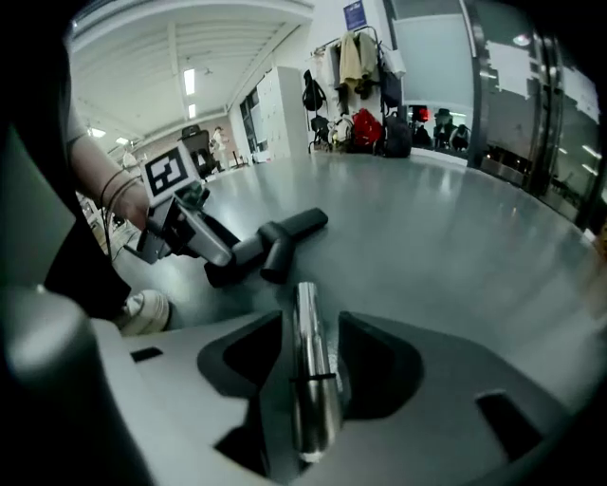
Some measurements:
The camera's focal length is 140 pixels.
At what distance from the camera does the spot at [205, 161] appear in meters?
1.92 m

closer one? the spot at [350, 266] / the spot at [227, 129]
The spot at [350, 266]

From this vantage point, how far off is the spot at [426, 136] in meters?
1.27 m

Say which is more distant from the camera: the spot at [305, 128] or the spot at [318, 121].
The spot at [305, 128]

What's the depth to the spot at [323, 134] in meters?
1.66 m

